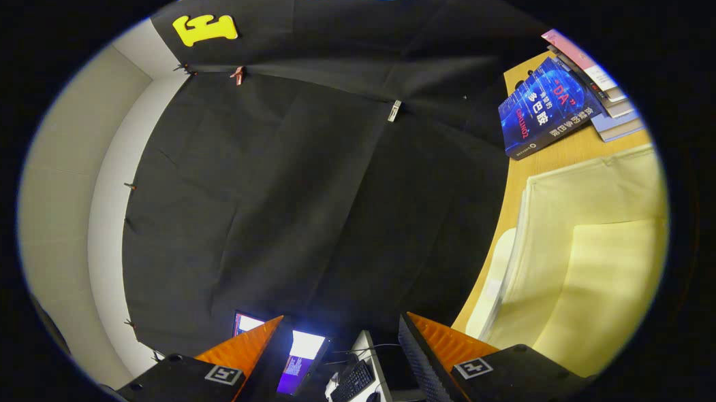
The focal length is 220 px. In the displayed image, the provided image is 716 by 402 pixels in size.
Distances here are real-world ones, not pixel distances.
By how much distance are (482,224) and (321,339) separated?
0.798 meters

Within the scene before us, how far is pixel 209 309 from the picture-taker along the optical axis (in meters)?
0.717

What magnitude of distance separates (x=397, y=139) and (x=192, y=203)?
2.948 feet

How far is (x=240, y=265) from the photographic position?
76.5 centimetres

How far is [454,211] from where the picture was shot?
2.712 ft

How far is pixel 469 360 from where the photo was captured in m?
0.064

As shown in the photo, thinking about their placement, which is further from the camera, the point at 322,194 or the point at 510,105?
the point at 322,194

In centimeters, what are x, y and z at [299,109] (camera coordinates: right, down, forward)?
(-23.3, -44.0, 83.5)

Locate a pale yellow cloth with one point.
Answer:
(592,259)

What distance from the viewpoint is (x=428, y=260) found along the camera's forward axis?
0.808 m

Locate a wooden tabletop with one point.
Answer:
(557, 156)

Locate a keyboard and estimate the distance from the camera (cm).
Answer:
[352,381], 61.9 cm

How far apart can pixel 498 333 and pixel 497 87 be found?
890 millimetres

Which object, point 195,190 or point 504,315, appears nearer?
point 504,315

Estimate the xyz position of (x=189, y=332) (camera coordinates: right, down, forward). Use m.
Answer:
(-0.838, 0.720, 0.675)

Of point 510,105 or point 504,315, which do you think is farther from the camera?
point 510,105

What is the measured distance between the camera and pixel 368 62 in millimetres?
703

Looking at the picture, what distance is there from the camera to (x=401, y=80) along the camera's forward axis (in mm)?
753

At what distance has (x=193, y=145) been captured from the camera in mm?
779

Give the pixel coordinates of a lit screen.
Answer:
[302,358]
